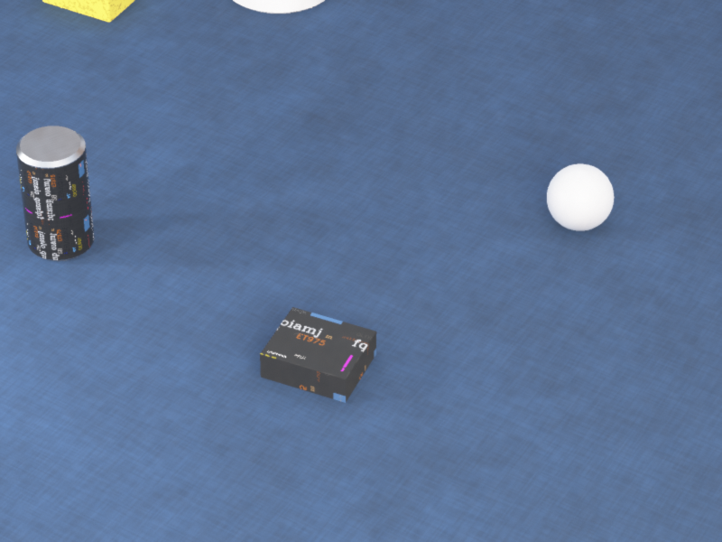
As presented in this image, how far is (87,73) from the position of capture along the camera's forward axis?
2.293 metres

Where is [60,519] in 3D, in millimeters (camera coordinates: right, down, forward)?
(-257, 213, 1777)

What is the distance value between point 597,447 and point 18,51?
86.0 centimetres

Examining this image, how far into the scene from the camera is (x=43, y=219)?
200.6cm

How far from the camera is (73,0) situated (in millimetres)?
2376

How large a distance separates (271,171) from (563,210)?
0.316 m

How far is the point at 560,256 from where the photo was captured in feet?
6.741

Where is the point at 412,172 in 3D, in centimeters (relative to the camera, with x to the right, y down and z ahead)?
(5.4, -10.2, 215.8)

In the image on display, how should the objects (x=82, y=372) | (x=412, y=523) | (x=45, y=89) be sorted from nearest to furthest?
(x=412, y=523)
(x=82, y=372)
(x=45, y=89)

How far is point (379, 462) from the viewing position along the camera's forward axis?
6.016 feet

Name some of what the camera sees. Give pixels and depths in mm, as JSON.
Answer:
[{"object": "can", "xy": [55, 192], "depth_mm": 1984}]

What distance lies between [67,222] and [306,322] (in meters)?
0.265

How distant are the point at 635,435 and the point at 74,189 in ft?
1.912

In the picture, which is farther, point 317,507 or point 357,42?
point 357,42

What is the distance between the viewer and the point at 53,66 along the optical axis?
2.303 m

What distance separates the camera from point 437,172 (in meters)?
2.160

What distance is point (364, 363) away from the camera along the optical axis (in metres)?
1.912

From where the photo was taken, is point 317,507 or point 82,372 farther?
point 82,372
